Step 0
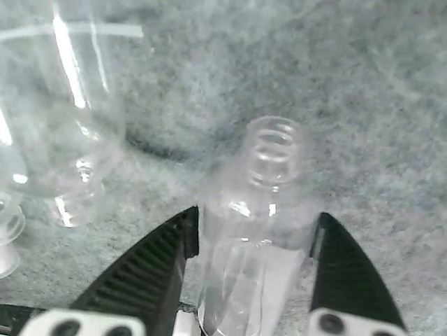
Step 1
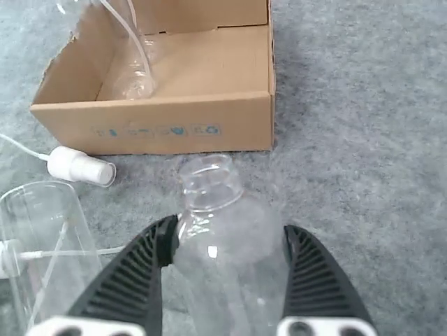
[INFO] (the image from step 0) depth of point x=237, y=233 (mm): 128
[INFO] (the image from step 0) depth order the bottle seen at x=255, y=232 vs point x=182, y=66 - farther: bottle seen at x=255, y=232
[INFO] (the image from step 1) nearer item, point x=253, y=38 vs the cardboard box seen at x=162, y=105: cardboard box seen at x=162, y=105
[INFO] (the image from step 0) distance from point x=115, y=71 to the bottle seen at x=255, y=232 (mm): 79
